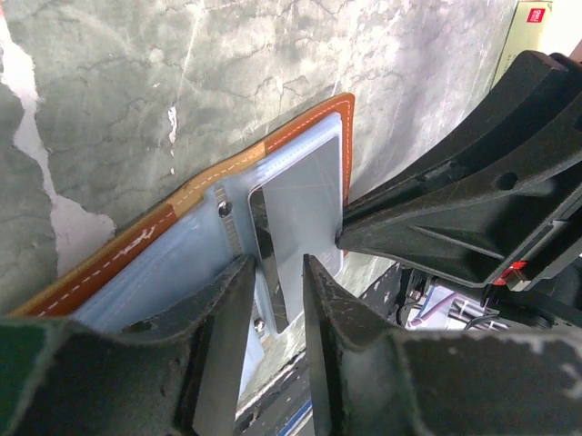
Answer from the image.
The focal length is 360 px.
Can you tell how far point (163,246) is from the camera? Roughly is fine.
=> Maybe 4 in.
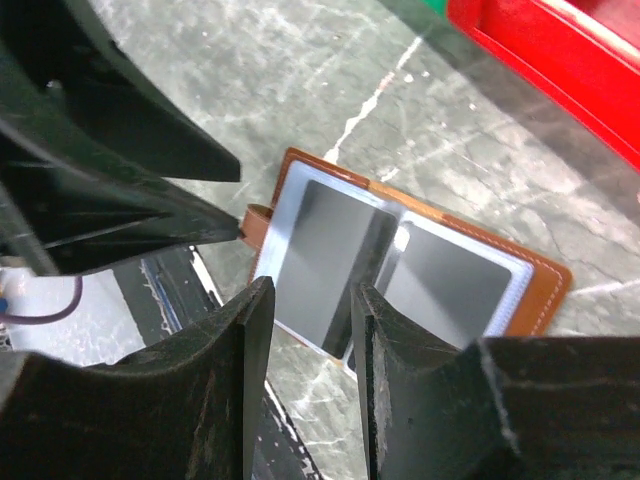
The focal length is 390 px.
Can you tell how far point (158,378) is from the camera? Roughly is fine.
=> Maybe 2 in.
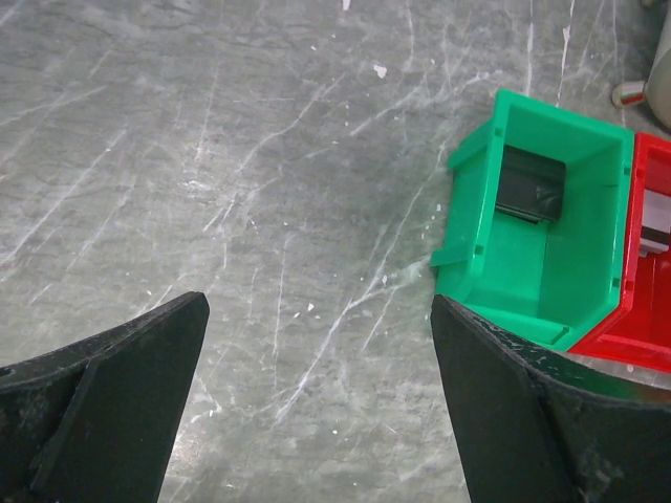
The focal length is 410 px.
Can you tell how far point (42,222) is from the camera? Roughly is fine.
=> Maybe 12 in.
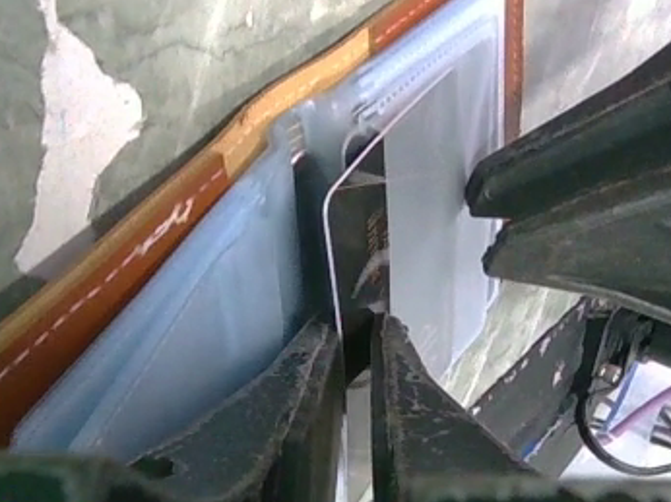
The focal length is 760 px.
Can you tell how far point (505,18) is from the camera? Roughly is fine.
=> Maybe 7 in.
